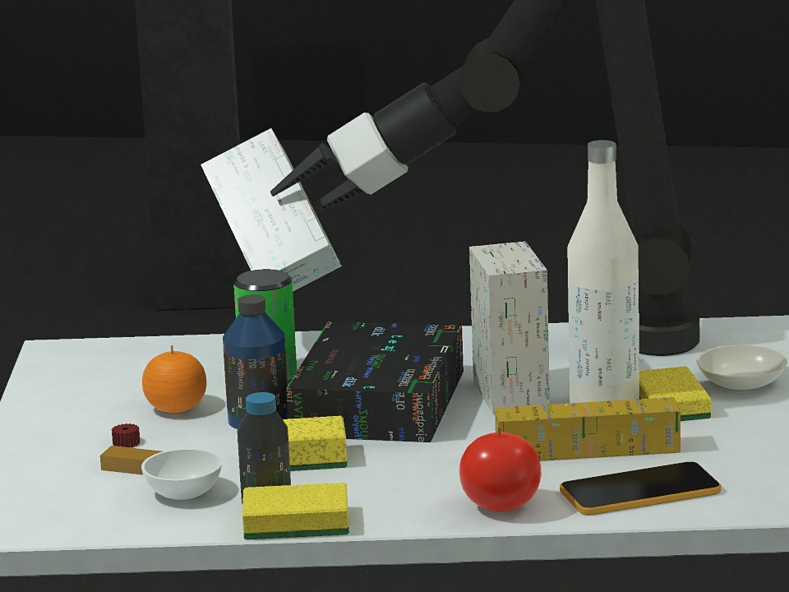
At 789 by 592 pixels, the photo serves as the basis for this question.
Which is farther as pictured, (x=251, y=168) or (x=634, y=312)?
(x=251, y=168)

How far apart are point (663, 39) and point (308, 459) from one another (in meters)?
3.43

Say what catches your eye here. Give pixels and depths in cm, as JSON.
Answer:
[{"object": "box", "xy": [269, 218], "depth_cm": 302.1}, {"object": "bowl", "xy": [741, 366], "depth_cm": 295.5}]

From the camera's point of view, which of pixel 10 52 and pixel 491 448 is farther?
pixel 10 52

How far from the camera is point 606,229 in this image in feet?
9.11

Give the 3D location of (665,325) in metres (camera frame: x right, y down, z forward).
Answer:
(0.312, 0.034, 3.009)

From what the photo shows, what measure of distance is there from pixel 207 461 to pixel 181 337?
440 millimetres

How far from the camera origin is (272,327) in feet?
9.29

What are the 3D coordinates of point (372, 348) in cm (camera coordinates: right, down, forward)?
(-2.4, 5.8, 291.1)

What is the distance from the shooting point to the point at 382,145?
2.99 meters

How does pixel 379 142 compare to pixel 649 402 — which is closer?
pixel 649 402

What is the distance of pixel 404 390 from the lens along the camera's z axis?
2786 millimetres

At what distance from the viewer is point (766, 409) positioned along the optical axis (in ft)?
9.35

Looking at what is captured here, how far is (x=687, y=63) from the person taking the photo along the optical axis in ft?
19.73

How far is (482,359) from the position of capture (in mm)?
2895

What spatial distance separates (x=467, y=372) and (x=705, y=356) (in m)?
0.27

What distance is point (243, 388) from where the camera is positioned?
2.83m

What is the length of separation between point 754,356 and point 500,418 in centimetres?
38.0
